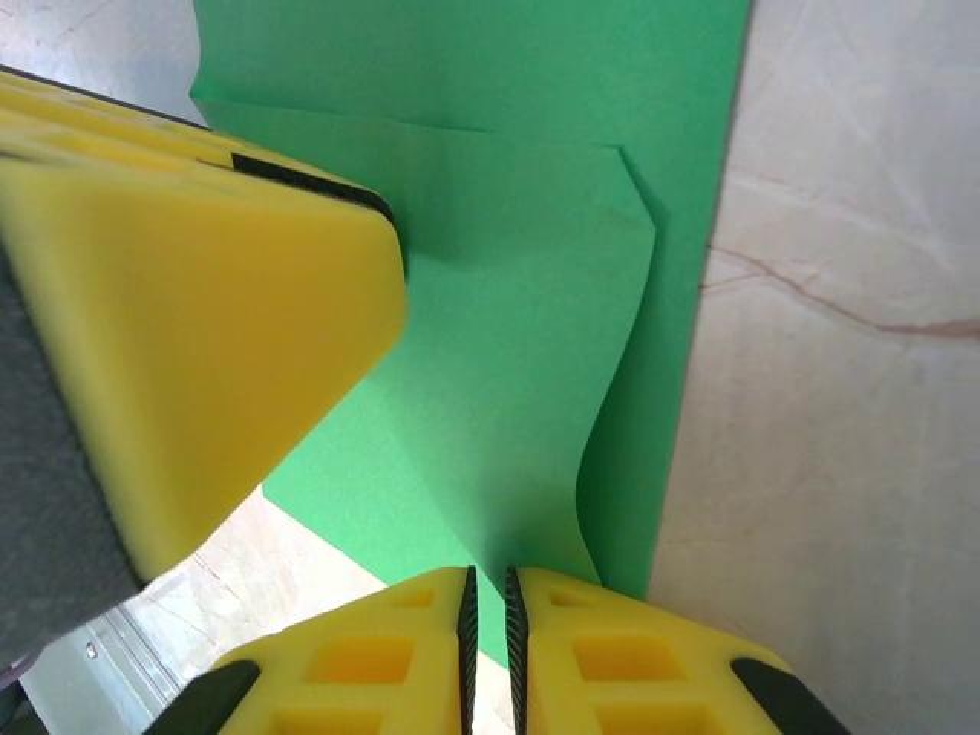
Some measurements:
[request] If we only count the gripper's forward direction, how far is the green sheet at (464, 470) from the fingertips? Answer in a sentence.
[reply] The along-axis distance from the fingertips to the green sheet at (464, 470) works out to 0.4in.
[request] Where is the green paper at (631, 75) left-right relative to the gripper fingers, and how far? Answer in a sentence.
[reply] Measured left/right from the fingertips, the green paper at (631, 75) sits 0.5in to the right.
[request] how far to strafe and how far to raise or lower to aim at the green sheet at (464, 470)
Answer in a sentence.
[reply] Getting the TCP in line with the green sheet at (464, 470) takes 0.2in to the left and 0.6in up.
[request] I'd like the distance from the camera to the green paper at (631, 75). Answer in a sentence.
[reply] By my estimate, the green paper at (631, 75) is 2.4in from the camera.
